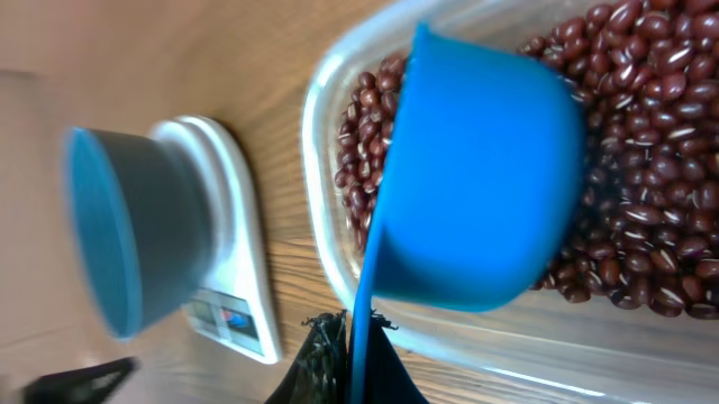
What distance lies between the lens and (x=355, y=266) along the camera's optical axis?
0.151 meters

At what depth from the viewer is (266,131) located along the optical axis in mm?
286

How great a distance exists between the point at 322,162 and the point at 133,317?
19.4 cm

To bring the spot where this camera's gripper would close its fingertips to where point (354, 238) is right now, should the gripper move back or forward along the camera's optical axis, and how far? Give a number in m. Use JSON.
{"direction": "forward", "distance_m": 0.057}

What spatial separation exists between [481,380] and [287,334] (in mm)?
172

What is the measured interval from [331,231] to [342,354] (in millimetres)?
81

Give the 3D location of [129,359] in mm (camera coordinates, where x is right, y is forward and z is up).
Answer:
(-232, 370, -164)

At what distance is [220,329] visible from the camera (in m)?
0.355

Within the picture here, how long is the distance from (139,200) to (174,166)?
0.045 m

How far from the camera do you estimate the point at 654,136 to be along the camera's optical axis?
10.2cm

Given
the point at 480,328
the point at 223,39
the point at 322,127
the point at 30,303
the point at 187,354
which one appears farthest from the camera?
the point at 30,303

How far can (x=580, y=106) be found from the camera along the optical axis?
0.372ft

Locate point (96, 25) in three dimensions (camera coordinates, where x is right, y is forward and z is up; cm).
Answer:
(-37.9, 52.5, 25.5)

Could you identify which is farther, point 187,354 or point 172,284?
point 187,354

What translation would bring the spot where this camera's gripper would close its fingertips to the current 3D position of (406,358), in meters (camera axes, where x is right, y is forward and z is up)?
(0.031, 0.132, -0.064)

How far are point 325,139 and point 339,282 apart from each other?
2.26 inches

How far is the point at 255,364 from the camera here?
1.152ft

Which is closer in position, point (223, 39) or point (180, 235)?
point (180, 235)

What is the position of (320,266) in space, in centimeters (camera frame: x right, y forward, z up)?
(-2.6, 26.7, -4.8)

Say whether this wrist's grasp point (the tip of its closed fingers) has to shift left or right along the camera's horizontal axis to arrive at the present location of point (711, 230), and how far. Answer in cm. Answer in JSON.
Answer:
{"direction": "right", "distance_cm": 9.5}

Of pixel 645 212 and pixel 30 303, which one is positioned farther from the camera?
pixel 30 303

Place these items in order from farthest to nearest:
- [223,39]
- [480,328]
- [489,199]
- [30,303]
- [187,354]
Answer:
[30,303] → [187,354] → [223,39] → [480,328] → [489,199]

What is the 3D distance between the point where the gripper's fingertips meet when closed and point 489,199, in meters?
0.050

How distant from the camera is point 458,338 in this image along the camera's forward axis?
0.199 m

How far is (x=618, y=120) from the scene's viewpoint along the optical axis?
10.8 centimetres

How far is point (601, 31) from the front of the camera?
108 millimetres

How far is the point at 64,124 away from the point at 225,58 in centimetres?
64.7
